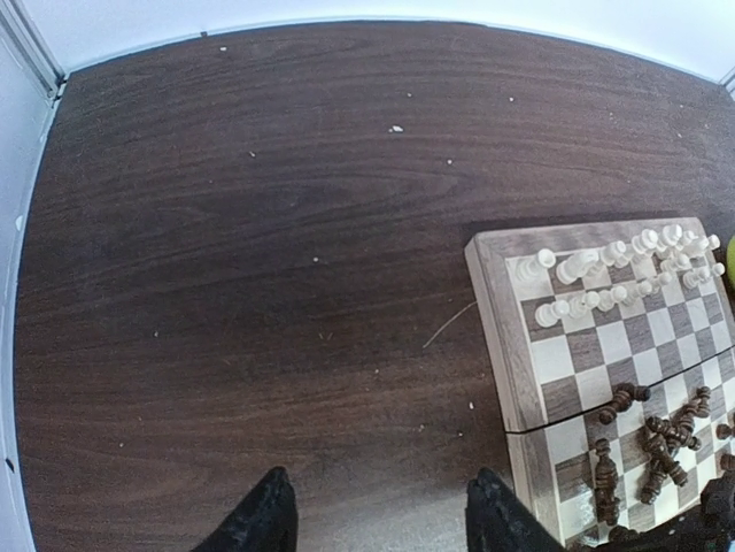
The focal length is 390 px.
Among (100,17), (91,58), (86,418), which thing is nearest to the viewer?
(86,418)

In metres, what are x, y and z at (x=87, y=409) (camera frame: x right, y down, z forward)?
(-0.216, 0.091, 0.222)

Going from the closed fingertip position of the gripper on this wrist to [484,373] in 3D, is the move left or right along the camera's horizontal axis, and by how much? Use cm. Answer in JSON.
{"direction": "right", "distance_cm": 7.5}

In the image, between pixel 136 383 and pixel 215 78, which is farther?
pixel 215 78

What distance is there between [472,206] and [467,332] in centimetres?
10.6

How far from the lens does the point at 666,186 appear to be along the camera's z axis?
0.356 m

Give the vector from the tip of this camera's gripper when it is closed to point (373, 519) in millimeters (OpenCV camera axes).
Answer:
(-4, 102, 135)

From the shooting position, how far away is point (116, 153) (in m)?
0.287

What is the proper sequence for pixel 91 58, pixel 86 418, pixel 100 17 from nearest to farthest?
pixel 86 418, pixel 100 17, pixel 91 58

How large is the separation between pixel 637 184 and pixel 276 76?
0.394 meters

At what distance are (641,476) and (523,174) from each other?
10.95 inches

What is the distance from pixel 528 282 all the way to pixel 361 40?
1.002 ft

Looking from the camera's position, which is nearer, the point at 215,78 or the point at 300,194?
the point at 300,194

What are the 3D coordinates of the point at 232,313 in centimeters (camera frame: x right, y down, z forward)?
(-10.3, 1.9, 25.9)

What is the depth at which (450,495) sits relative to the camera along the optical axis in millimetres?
238

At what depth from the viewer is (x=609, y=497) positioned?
0.218 metres

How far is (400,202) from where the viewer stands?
30.1 cm

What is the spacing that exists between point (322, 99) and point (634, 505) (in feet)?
1.430

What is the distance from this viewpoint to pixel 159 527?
0.675ft

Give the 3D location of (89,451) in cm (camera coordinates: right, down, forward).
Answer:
(-21.3, 12.1, 21.3)

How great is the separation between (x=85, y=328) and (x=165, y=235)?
99mm

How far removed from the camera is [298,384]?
0.250 m

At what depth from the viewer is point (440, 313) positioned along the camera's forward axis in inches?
10.90

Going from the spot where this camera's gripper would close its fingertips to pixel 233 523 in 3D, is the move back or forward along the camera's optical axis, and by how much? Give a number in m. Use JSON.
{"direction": "back", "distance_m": 0.029}

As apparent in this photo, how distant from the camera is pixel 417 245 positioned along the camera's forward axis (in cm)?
29.1

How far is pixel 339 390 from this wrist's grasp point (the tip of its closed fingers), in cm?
16.2
